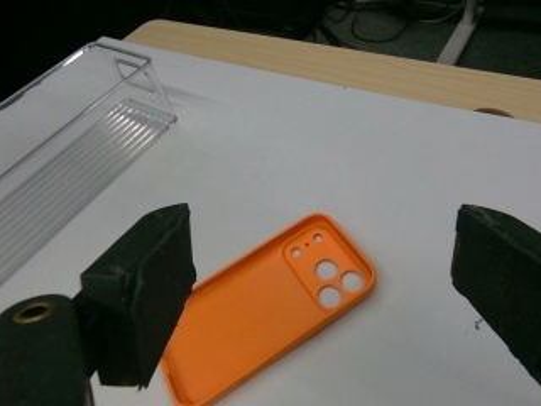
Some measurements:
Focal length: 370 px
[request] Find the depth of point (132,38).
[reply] Somewhere near 58.4 cm.
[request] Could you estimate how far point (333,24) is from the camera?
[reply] Close to 167.0 cm.
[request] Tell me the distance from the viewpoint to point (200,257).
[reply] Looks like 29.3 cm.
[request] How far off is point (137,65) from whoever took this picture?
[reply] I'd say 36.7 cm.
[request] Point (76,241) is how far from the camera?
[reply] Looks like 32.8 cm.
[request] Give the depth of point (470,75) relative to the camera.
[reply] Maybe 39.3 cm.
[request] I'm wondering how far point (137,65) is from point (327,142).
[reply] The distance is about 20.1 cm.
